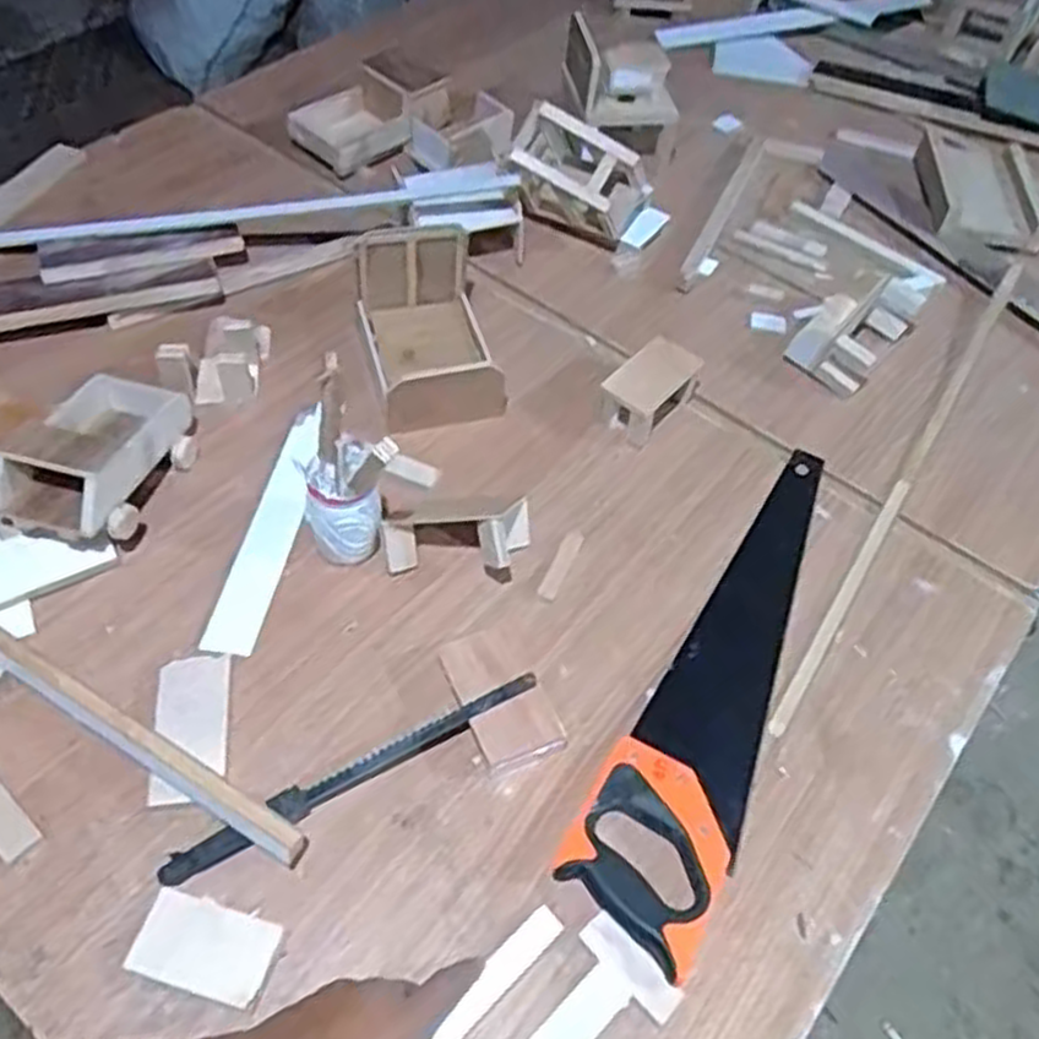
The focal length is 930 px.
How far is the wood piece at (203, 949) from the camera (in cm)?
63.5
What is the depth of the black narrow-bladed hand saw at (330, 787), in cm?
71.0
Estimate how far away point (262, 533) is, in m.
0.857
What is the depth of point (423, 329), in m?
0.907
